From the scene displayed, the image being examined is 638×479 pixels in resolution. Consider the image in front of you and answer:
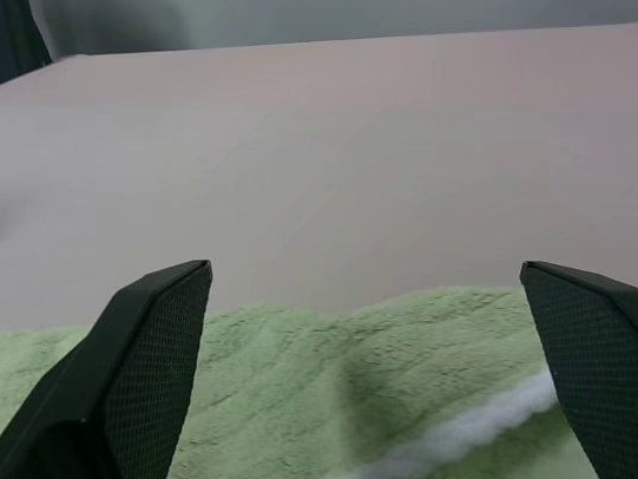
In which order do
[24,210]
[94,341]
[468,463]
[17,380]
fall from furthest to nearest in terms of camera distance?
[24,210]
[17,380]
[468,463]
[94,341]

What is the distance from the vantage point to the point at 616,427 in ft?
0.237

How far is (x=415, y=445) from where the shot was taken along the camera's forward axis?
0.112 m

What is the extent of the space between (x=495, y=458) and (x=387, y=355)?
0.122ft

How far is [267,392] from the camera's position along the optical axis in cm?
13.5

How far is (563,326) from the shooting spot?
0.288 feet

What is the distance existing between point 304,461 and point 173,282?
65 millimetres

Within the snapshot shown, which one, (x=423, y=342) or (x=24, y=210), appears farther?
(x=24, y=210)

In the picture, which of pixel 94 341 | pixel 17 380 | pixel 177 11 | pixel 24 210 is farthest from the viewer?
pixel 177 11

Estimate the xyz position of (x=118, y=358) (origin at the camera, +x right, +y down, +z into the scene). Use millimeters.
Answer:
(-26, 16, 61)

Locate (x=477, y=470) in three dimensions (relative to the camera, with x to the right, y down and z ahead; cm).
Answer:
(3.7, 5.4, 10.9)

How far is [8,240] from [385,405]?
9.76 inches

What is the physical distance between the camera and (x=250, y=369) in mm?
142

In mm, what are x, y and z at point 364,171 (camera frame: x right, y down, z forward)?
(26, -38, 261)

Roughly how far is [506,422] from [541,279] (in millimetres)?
39

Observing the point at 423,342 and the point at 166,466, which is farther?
the point at 423,342

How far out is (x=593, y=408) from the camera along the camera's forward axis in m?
0.078

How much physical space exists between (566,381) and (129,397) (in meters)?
0.077

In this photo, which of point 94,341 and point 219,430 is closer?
point 94,341

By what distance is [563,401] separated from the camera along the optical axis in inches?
3.50

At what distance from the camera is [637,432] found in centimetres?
6.7

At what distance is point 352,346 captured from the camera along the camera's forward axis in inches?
5.45

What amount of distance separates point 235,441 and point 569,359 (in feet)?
0.280
